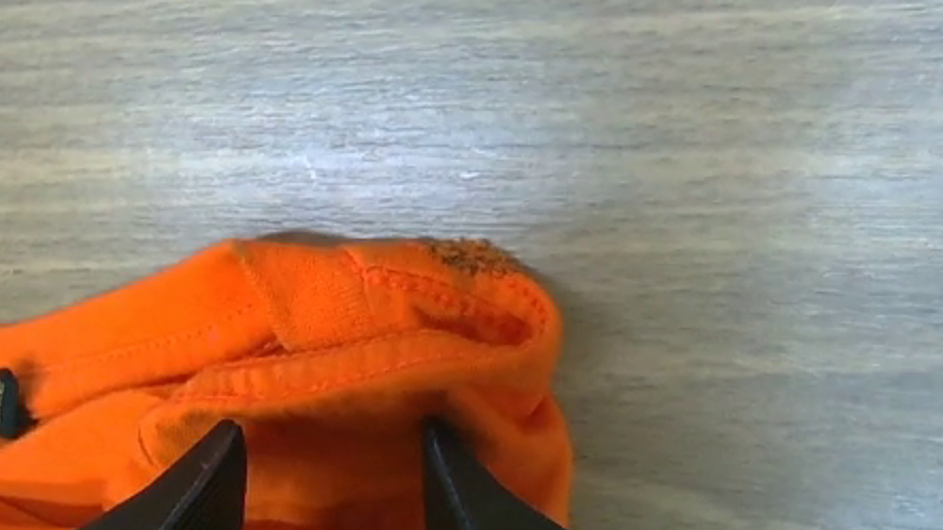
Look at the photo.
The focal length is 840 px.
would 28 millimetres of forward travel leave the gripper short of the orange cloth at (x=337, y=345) no
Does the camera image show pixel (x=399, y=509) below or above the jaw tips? below
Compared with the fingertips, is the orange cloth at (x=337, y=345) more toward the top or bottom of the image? top
